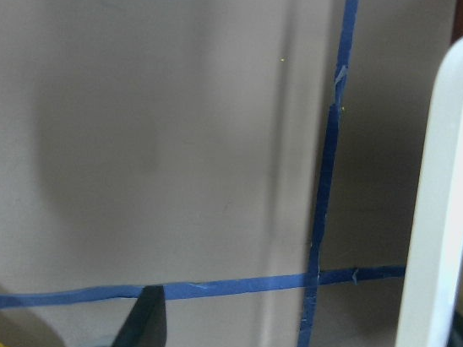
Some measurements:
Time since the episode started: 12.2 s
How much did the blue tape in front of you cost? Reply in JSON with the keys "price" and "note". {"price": null, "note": "I can't tell what the tape cost from a photo."}
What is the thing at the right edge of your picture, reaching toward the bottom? a smooth white object with a rounded edge
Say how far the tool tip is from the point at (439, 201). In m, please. 0.078 metres.
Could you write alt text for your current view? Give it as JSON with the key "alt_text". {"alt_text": "A plain grey surface crossed by two strips of blue tape, with a smooth white rounded object at the right edge."}
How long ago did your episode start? The episode started 12.2 seconds ago.
